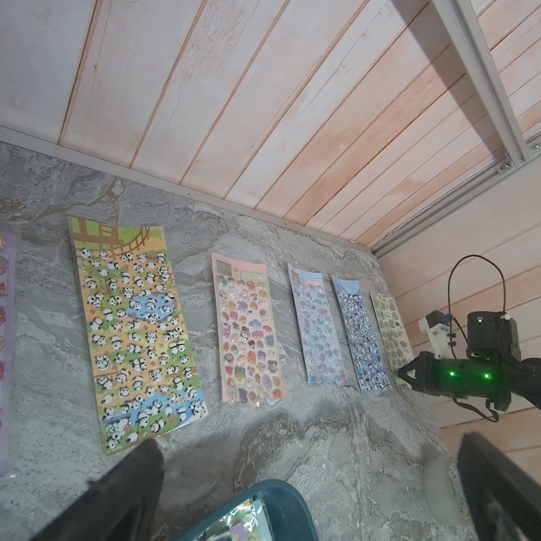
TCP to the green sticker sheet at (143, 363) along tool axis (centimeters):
17.0
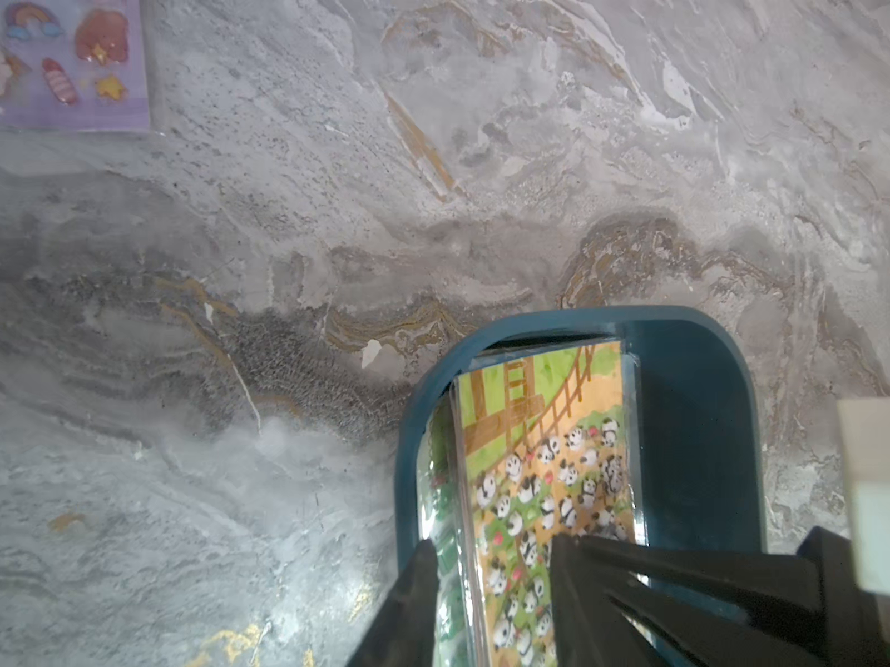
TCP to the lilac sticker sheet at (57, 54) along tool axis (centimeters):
9.5
